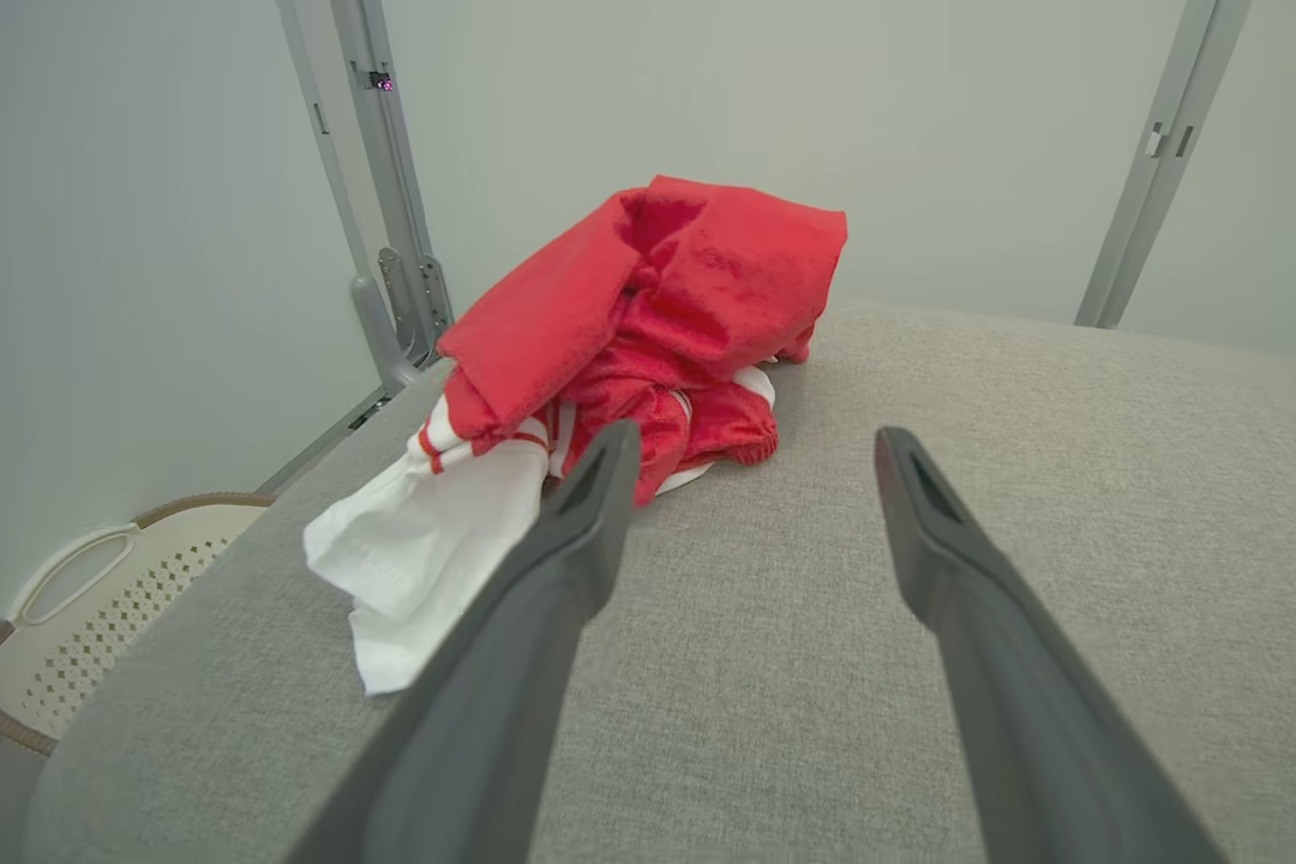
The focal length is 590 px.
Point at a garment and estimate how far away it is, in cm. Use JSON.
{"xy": [670, 295], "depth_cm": 25.3}
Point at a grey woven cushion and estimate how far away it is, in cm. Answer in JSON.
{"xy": [1236, 502], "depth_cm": 28.0}
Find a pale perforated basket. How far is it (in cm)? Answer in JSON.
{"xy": [163, 547], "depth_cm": 53.7}
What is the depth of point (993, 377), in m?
0.37
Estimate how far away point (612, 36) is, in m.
0.66
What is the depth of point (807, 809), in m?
0.18
